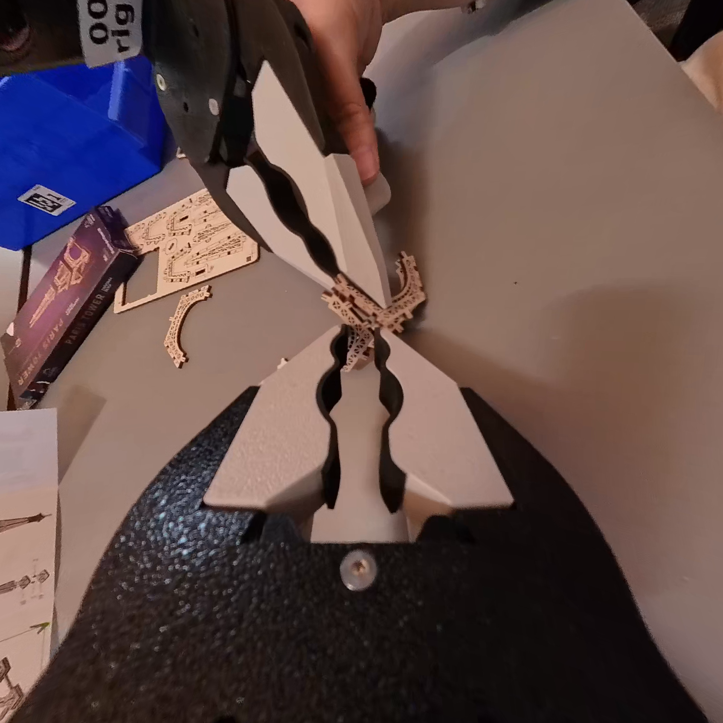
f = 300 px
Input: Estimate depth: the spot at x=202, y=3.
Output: 11.3 centimeters
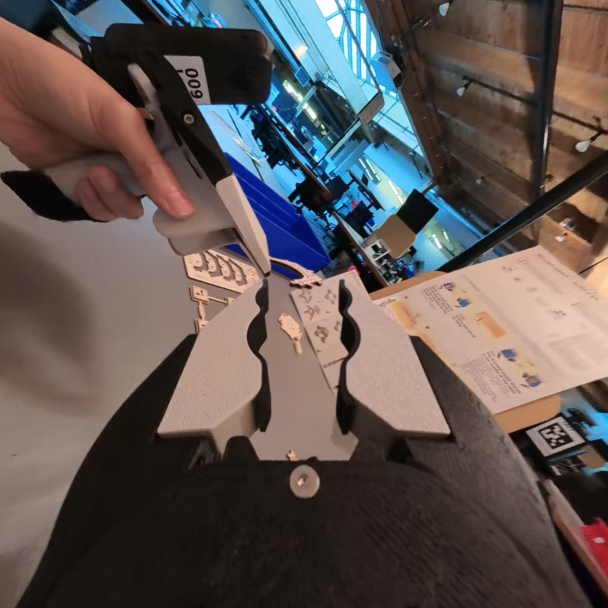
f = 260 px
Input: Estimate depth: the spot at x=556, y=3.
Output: 206.7 centimeters
